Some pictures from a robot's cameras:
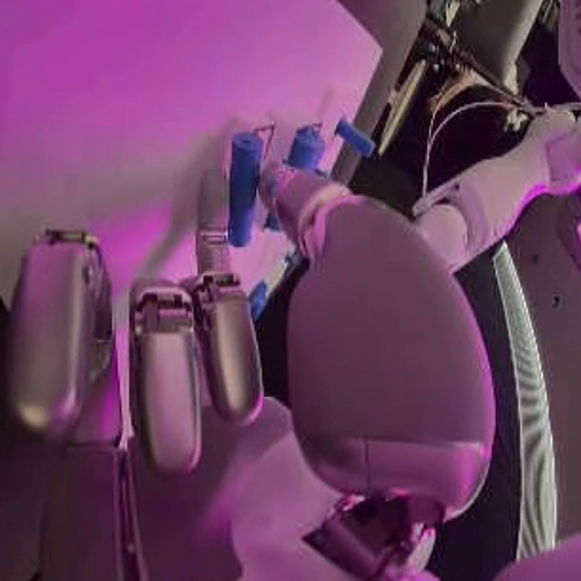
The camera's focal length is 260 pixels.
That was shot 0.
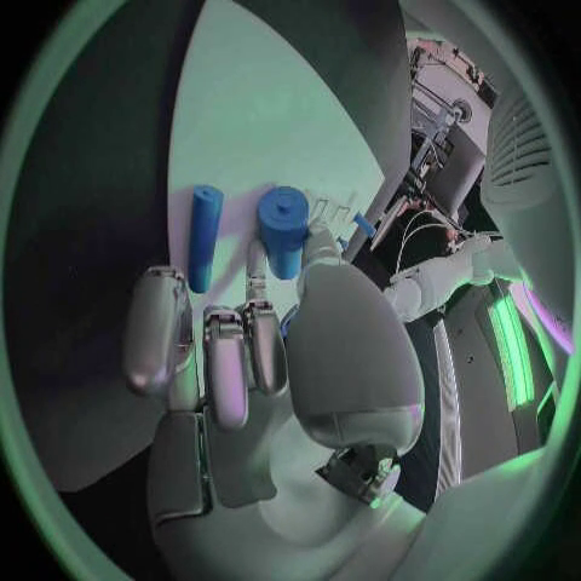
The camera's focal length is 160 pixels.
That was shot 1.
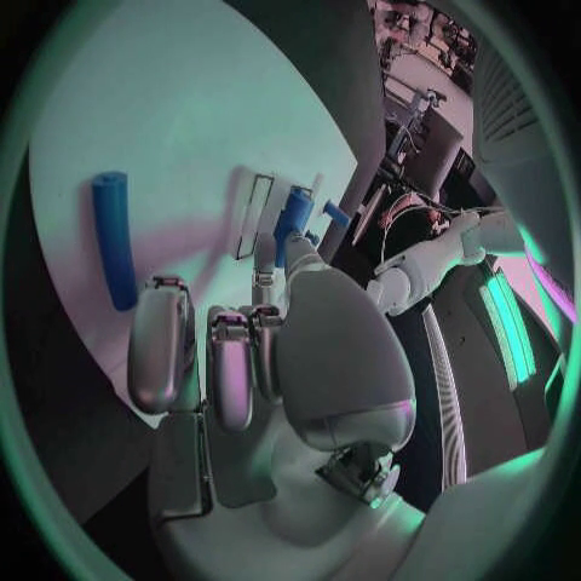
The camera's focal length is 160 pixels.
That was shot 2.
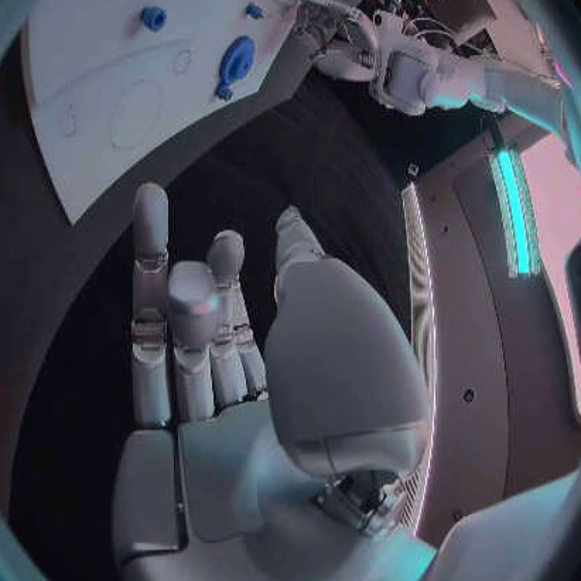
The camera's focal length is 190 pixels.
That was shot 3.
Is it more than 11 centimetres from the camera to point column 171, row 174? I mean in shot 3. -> yes
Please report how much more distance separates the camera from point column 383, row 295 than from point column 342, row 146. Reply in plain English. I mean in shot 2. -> About 14.4 centimetres.
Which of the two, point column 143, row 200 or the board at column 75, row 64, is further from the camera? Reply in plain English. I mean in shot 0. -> point column 143, row 200
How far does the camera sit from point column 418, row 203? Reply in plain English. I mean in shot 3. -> The depth is 275.1 centimetres.
